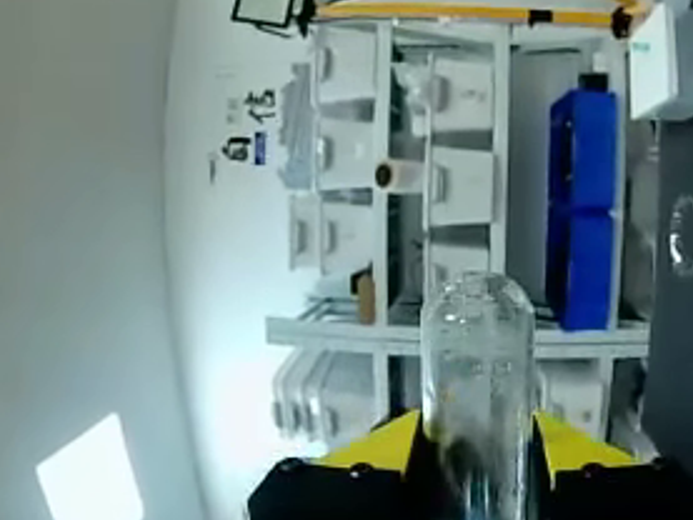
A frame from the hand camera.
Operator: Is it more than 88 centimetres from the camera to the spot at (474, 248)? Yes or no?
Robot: yes
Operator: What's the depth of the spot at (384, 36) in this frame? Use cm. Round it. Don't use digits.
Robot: one hundred seventy-six centimetres
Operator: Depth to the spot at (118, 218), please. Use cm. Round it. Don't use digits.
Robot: two hundred thirty-six centimetres
